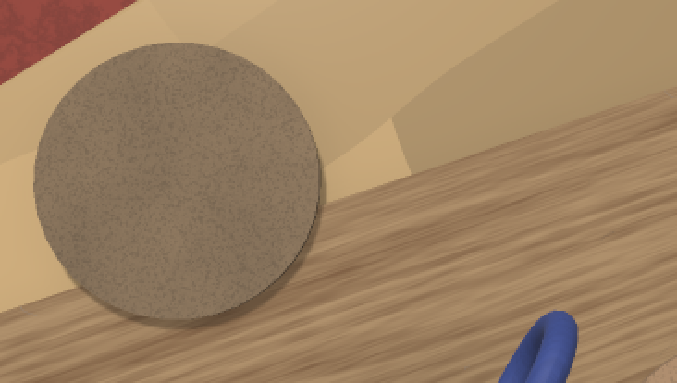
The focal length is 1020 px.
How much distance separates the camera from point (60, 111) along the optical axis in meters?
0.373

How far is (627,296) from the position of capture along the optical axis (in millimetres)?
355

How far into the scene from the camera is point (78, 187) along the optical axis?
0.370 m

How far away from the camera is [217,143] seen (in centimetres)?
36.8

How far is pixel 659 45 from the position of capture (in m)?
0.366

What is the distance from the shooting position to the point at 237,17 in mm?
379

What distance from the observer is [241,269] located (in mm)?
363
